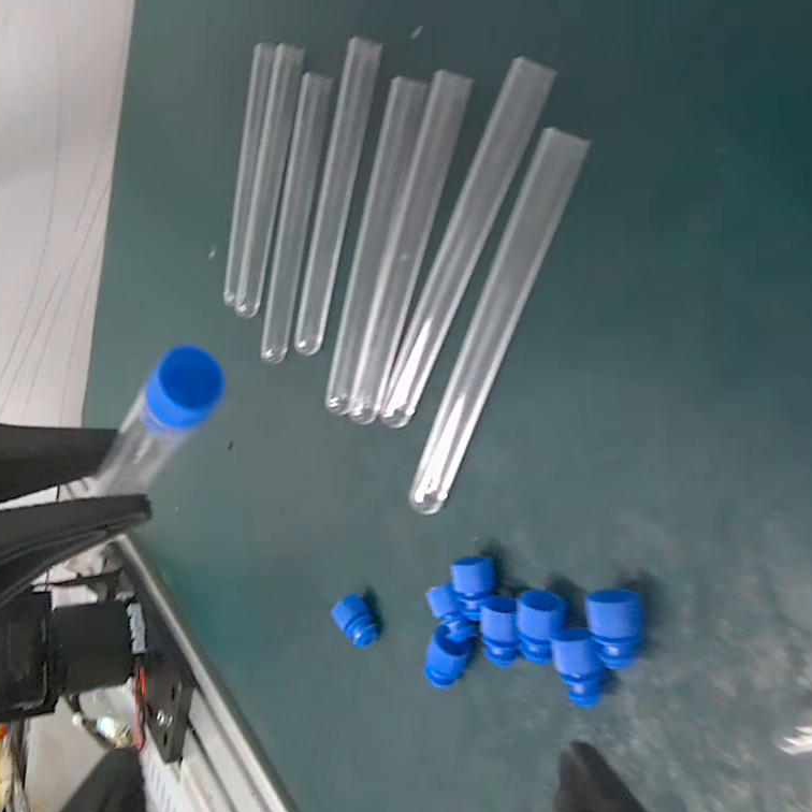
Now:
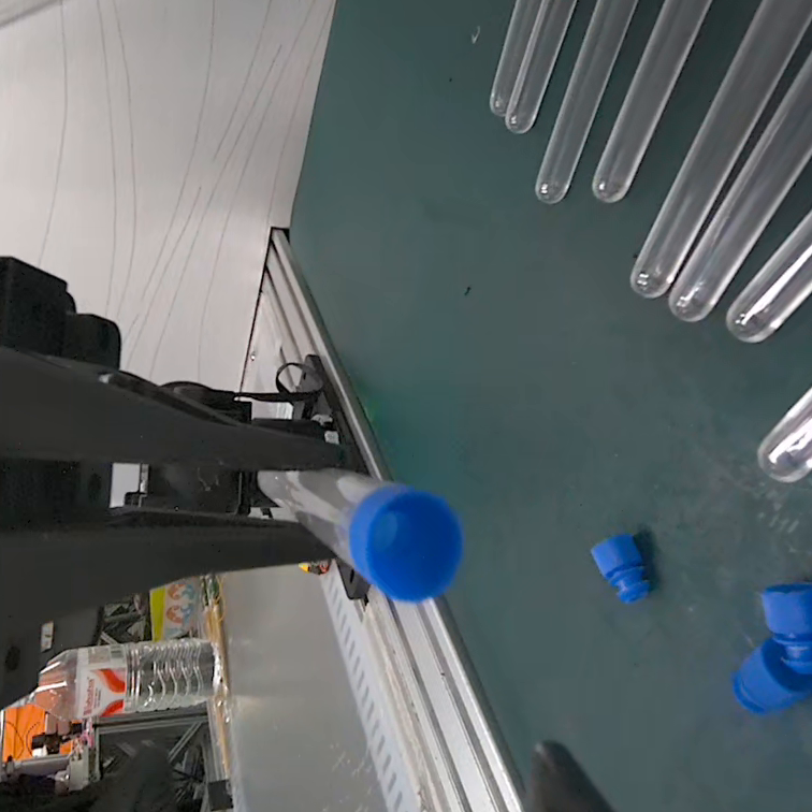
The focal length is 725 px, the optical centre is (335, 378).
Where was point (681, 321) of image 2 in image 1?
[360, 426]
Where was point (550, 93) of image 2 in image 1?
[264, 286]
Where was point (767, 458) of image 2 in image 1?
[416, 500]
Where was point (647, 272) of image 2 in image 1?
[336, 396]
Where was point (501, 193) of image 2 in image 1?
[241, 365]
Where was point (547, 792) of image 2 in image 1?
on the gripper
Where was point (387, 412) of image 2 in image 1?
[182, 574]
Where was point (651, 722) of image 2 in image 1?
[394, 737]
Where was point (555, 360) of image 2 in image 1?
[293, 479]
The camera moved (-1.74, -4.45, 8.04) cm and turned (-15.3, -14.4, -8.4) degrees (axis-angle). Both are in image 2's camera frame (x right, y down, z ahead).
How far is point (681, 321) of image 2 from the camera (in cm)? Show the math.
Same point in image 1: (360, 426)
Lens distortion: small
With the camera's turn undone = (360, 426) rotated by (15.3, 14.4, 8.4) degrees = (558, 245)
Shift in x = 558 - 681 = -123 px
Pixels from centre = 558 - 335 = 223 px
Depth = (focal length · move right - pixels from centre · move ahead) / shift = (725 · (-1.74) - 223 · 8.04) / (-123) = (-1261.5 - 1792.92) / (-123) = -3054.42 / (-123) = 24.8 cm
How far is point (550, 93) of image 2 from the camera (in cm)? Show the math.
Same point in image 1: (264, 286)
Lens distortion: small, but non-square pixels can throw off triangulation
Depth by eye ≈ 33.6 cm
